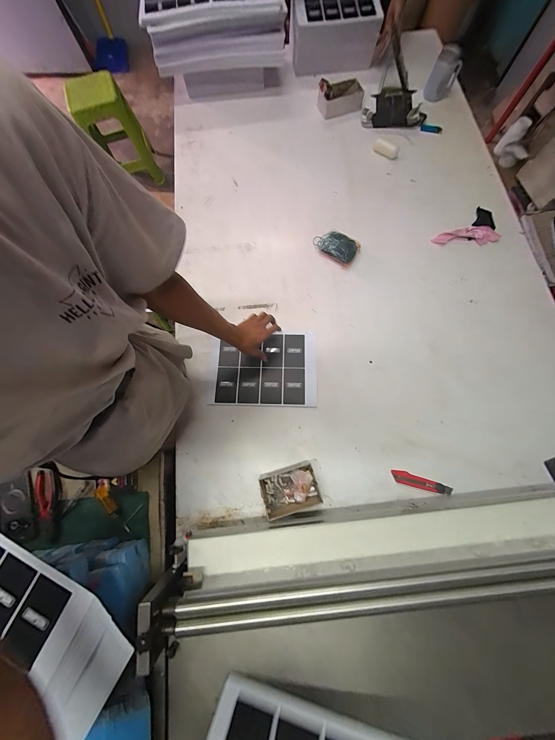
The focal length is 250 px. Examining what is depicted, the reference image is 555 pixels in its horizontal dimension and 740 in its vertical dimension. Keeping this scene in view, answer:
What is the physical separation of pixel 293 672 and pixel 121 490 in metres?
0.49

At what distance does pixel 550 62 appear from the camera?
4.273 feet

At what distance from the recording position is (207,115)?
1079 millimetres

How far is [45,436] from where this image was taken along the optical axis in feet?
1.01

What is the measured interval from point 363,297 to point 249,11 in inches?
44.67

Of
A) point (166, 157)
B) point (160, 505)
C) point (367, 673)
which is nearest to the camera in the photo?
point (367, 673)

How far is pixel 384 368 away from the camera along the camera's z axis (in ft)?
2.50

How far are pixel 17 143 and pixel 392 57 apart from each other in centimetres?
160.3

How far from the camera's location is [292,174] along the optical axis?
41.37 inches

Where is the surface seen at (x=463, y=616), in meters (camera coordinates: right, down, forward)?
(0.325, 0.432, 0.441)

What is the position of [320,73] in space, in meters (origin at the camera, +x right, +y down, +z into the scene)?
(0.193, -1.340, 1.140)

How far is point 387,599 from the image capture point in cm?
42.8

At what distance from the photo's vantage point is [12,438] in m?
0.24

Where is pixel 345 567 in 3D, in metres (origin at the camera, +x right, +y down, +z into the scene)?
(0.143, 0.413, 0.528)

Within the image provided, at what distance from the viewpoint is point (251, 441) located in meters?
0.72

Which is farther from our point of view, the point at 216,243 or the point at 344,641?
the point at 216,243

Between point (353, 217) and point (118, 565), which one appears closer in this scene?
point (118, 565)

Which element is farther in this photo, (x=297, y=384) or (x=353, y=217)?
(x=353, y=217)

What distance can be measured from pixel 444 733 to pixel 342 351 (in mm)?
738

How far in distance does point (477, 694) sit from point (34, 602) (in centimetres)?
71.9

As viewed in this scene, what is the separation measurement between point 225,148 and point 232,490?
4.247 ft

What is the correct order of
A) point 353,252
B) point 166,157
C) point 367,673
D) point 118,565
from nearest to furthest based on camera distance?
point 367,673, point 118,565, point 353,252, point 166,157

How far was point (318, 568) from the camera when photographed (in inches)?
21.10
